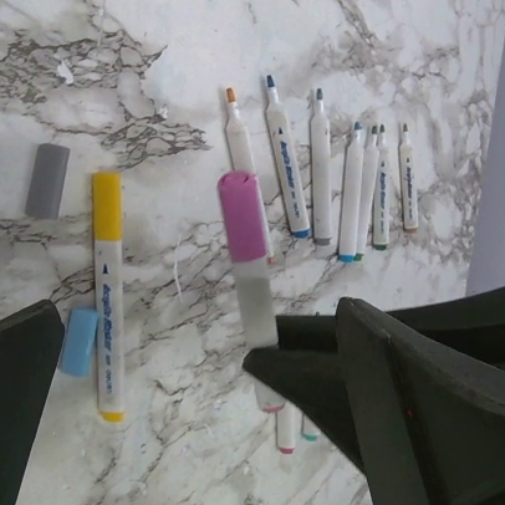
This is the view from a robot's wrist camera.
the yellow cap at (107, 195) along-axis offset from the fingertips:
3.1 inches
the purple cap at (239, 198) distance from fingertips:
1.5 inches
